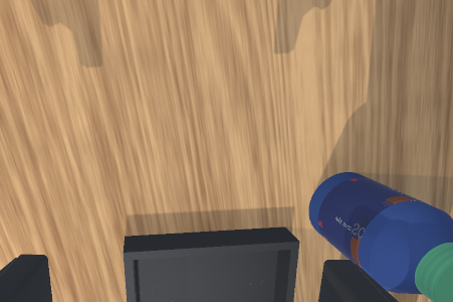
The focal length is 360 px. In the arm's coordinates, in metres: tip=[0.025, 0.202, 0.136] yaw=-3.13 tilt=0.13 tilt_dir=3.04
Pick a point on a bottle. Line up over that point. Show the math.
Bottle: at (401, 242)
Spot straight below the gripper: (163, 185)
Error right in the image ≈ 0.114 m
Error up in the image ≈ -0.007 m
Image right, in the arm's axes = (cos(yaw), sin(yaw)) = (cos(-3.13), sin(-3.13)) = (-1.000, -0.012)
Image up, in the arm's axes = (-sin(yaw), cos(yaw)) = (0.012, -1.000)
Move = error right × image right + error up × image up = 0.114 × (-1.000, -0.012) + (-0.007) × (0.012, -1.000) = (-0.114, 0.006) m
Target = tip + move = (0.025, 0.202) + (-0.114, 0.006) = (-0.089, 0.208) m
Length of the move = √((-0.114)² + 0.006²) = 0.114 m
Lined up to begin with (within 0.02 m)? 0.114 ≥ 0.02, so no
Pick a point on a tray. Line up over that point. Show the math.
Tray: at (209, 292)
Spot straight below the gripper: (163, 185)
Error right in the image ≈ 0.034 m
Error up in the image ≈ -0.083 m
Image right, in the arm's axes = (cos(yaw), sin(yaw)) = (cos(-3.13), sin(-3.13)) = (-1.000, -0.012)
Image up, in the arm's axes = (-sin(yaw), cos(yaw)) = (0.012, -1.000)
Move = error right × image right + error up × image up = 0.034 × (-1.000, -0.012) + (-0.083) × (0.012, -1.000) = (-0.035, 0.083) m
Target = tip + move = (0.025, 0.202) + (-0.035, 0.083) = (-0.010, 0.285) m
Length of the move = √((-0.035)² + 0.083²) = 0.090 m
Lined up to begin with (within 0.02 m)? 0.090 ≥ 0.02, so no
